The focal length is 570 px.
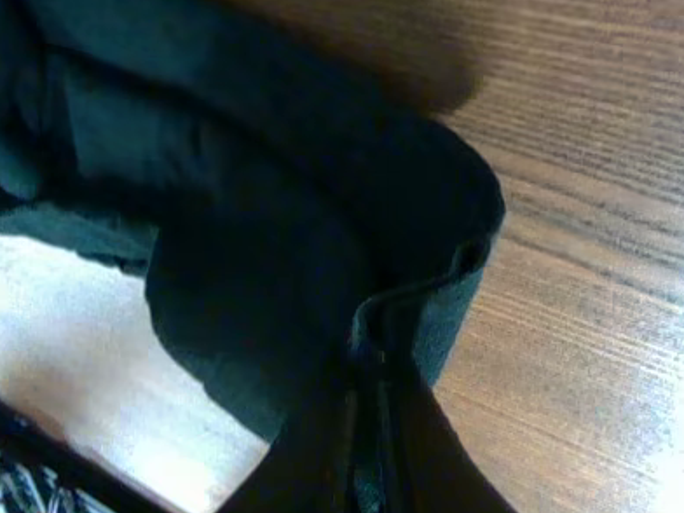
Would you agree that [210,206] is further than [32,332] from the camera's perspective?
No

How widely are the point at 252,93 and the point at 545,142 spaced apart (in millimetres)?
97

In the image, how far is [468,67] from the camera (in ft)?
0.52

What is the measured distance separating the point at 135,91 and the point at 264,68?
59 millimetres

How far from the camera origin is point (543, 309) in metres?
0.18

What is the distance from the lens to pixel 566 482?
0.21 metres

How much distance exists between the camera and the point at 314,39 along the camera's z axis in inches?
7.04

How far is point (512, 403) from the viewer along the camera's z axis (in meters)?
0.21

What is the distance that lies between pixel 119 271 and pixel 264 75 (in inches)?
6.40

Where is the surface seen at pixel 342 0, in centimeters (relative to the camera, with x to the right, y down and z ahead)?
(0.0, -7.7, 16.8)

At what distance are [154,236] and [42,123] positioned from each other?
71 mm

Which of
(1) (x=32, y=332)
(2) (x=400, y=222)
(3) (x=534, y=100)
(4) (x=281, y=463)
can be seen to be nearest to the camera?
(4) (x=281, y=463)

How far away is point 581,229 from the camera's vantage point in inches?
6.40

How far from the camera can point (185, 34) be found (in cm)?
19.3

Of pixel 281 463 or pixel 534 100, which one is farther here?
pixel 534 100

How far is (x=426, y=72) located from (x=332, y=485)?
13.2cm

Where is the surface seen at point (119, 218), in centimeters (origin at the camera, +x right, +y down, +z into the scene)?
(-9.2, -1.6, 23.7)

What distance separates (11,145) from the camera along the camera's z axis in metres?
0.25

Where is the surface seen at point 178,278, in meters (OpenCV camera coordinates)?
(-0.062, 0.008, 0.218)

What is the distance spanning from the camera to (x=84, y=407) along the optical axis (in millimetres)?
415

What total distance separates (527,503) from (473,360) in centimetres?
7.1

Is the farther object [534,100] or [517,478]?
[517,478]

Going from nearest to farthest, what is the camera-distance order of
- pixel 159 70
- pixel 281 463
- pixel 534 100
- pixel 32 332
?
pixel 281 463 < pixel 534 100 < pixel 159 70 < pixel 32 332
